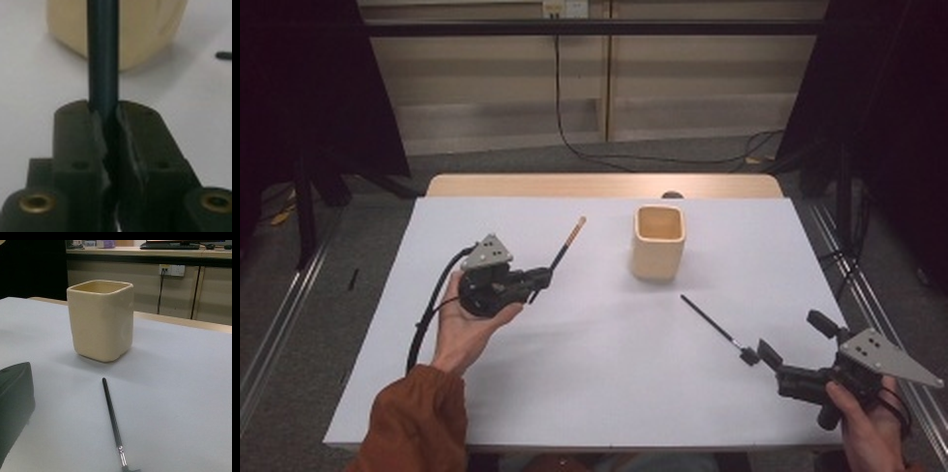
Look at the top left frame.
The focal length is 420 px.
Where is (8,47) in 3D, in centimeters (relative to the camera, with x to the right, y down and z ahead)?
(-8.0, -5.1, 30.4)

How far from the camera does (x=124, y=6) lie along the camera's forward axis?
26.1cm

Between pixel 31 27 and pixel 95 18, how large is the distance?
0.801 ft

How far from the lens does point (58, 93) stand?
0.278 meters

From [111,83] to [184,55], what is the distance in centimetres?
25.1

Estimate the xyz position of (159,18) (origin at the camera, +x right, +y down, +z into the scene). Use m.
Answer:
(0.028, -0.065, 0.283)

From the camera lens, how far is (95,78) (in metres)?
0.093

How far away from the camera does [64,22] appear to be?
11.46 inches

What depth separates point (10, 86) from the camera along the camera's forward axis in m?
0.276

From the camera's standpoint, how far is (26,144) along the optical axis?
9.55 inches

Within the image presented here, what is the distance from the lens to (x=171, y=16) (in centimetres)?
29.8

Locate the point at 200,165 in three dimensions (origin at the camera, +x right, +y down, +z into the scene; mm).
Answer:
(48, 29, 256)

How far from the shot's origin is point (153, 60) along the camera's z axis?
0.322 meters

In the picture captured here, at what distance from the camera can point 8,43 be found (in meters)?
0.306
